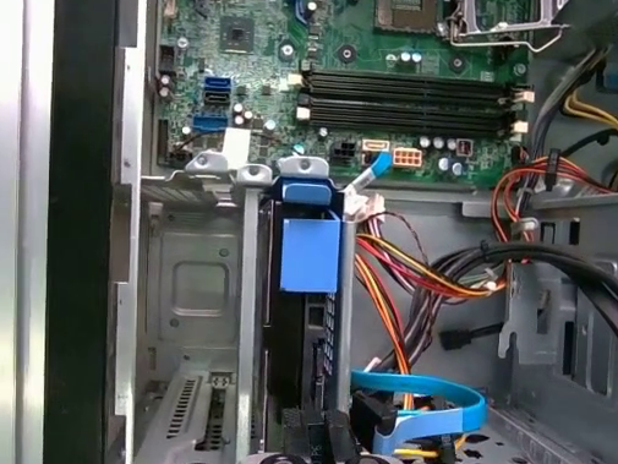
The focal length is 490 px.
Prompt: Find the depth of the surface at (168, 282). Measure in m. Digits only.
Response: 0.316

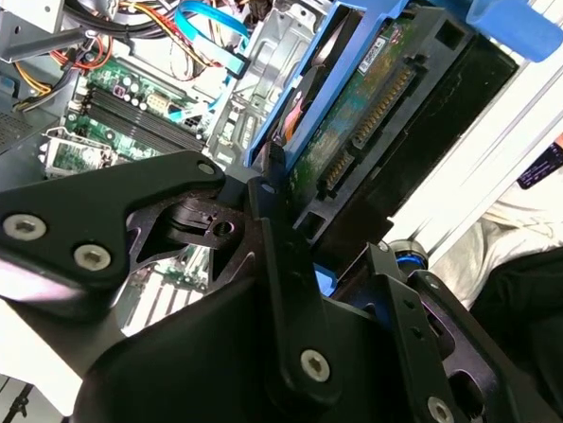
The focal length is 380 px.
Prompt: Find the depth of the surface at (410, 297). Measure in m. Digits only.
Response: 0.102

